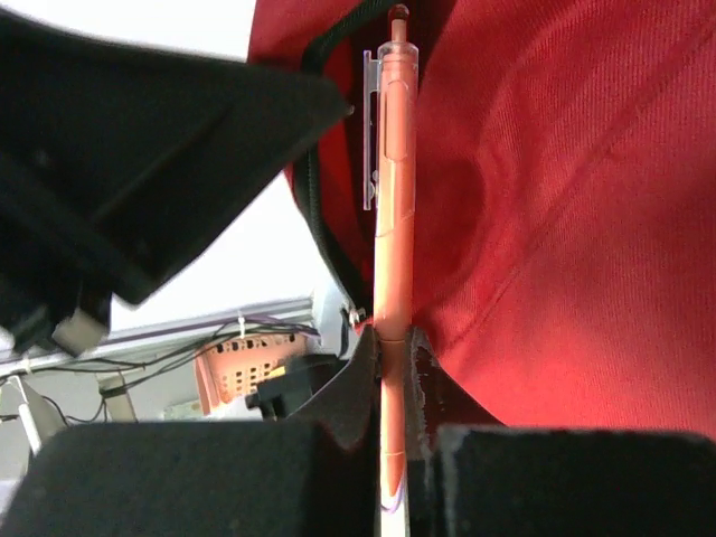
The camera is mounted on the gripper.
1. For the pen @ x=393, y=203 and the spot at x=100, y=403, whose distance to the camera is larger? Format: JSON
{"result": "spot at x=100, y=403"}
2. Camera-to-bag @ x=648, y=223 range? [cm] Format: JSON
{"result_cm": 12.2}
3. What's the extra depth of the spot at x=265, y=203 beyond the spot at x=388, y=300? [cm] Format: JSON
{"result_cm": 46.6}
4. Kindly provide the distance between the bag @ x=648, y=223 and the spot at x=206, y=322. [cm] Format: JSON
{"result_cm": 67.0}
5. what is distance of the spot at x=133, y=195 to the camera
[cm] Format: JSON
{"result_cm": 12.3}
6. What's the camera's distance to the spot at x=441, y=148? [cm] Format: JSON
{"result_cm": 17.4}
